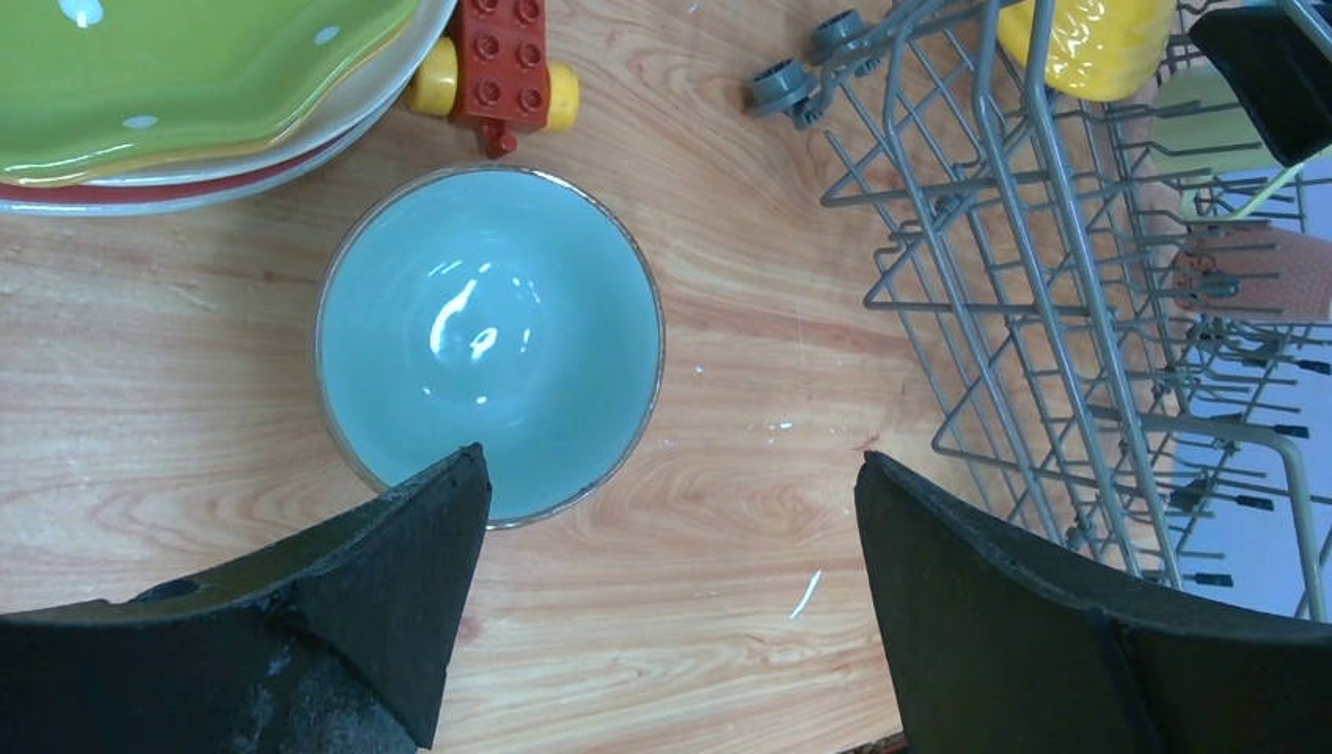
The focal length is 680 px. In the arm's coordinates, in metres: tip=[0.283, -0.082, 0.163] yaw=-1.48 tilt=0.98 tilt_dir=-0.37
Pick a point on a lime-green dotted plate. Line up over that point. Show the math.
Lime-green dotted plate: pixel (145, 82)
Where the gripper would land: (485, 413)
Gap right in the image: about -0.096 m
Gap up in the image: about 0.087 m
Image right, in the arm's axes = (cos(yaw), sin(yaw)) = (cos(-1.48), sin(-1.48)) = (0.091, -0.996)
Image up, in the arm's axes = (-sin(yaw), cos(yaw)) = (0.996, 0.091)
Move = gap right * image right + gap up * image up = -0.096 * (0.091, -0.996) + 0.087 * (0.996, 0.091) = (0.078, 0.104) m
Target = tip + move = (0.283, -0.082) + (0.078, 0.104) = (0.361, 0.022) m
Length of the move = sqrt(0.078^2 + 0.104^2) = 0.130 m
Lined up already (within 0.02 m)? 0.130 >= 0.02, so no
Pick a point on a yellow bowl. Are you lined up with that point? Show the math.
Yellow bowl: pixel (1130, 43)
Where the gripper would land: (485, 413)
Gap right in the image: about 0.329 m
Gap up in the image: about 0.197 m
Image right, in the arm's axes = (cos(yaw), sin(yaw)) = (cos(-1.48), sin(-1.48)) = (0.091, -0.996)
Image up, in the arm's axes = (-sin(yaw), cos(yaw)) = (0.996, 0.091)
Move = gap right * image right + gap up * image up = 0.329 * (0.091, -0.996) + 0.197 * (0.996, 0.091) = (0.226, -0.310) m
Target = tip + move = (0.283, -0.082) + (0.226, -0.310) = (0.509, -0.392) m
Length of the move = sqrt(0.226^2 + (-0.310)^2) = 0.384 m
Lined up (within 0.02 m)? 0.384 >= 0.02, so no
